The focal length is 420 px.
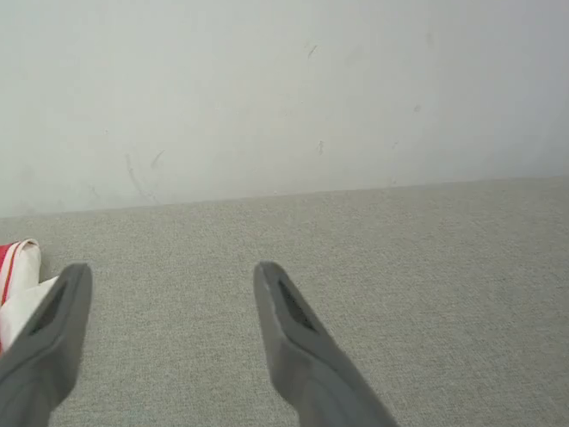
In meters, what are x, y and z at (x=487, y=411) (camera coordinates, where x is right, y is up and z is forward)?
(0.107, -0.107, 0.252)

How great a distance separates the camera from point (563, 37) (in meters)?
0.61

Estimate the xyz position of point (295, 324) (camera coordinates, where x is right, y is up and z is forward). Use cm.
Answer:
(0.2, -2.1, 8.2)

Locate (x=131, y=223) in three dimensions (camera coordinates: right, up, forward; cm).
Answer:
(-15.0, -1.1, 40.2)

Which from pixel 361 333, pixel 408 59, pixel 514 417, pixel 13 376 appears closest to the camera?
pixel 13 376

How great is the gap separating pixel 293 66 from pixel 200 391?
16.28 inches

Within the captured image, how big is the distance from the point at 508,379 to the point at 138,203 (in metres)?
0.47

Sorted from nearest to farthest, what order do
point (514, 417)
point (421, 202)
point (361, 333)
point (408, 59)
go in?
point (514, 417), point (361, 333), point (421, 202), point (408, 59)

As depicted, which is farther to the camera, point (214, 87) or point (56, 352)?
point (214, 87)

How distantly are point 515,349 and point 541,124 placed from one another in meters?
0.49

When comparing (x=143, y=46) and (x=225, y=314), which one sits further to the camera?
(x=143, y=46)

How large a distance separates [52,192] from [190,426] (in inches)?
17.31

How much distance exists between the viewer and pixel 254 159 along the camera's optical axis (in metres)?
0.59

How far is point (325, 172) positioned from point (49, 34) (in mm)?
403

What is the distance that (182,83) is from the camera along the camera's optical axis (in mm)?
509

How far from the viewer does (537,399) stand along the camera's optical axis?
263mm

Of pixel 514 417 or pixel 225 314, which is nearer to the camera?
pixel 514 417

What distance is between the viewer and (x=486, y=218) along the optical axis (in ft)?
1.45

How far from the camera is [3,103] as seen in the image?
0.46m

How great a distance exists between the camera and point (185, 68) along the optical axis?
1.642 feet

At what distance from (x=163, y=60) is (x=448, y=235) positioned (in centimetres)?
35.4

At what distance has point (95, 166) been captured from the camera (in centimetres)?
53.7

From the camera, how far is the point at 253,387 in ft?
0.81
